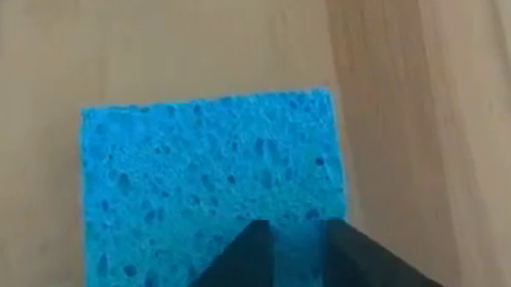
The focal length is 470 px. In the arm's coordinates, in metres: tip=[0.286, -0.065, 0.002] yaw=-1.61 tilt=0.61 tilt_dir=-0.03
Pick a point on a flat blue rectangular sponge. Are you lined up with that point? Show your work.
Flat blue rectangular sponge: at (215, 209)
Where the gripper would land if lowered straight down: (300, 238)
Offset right in the image: about -0.019 m
Offset up in the image: about 0.006 m
Image right, in the arm's axes = (cos(yaw), sin(yaw)) = (cos(-1.61), sin(-1.61)) = (-0.039, -0.999)
Image up, in the arm's axes = (-sin(yaw), cos(yaw)) = (0.999, -0.039)
Move = offset right * image right + offset up * image up = -0.019 * (-0.039, -0.999) + 0.006 * (0.999, -0.039) = (0.007, 0.019) m
Goal = tip + move = (0.286, -0.065) + (0.007, 0.019) = (0.293, -0.046) m
Length of the move = sqrt(0.007^2 + 0.019^2) = 0.02025 m
Lined up (within 0.02 m)? 0.02025 >= 0.02, so no
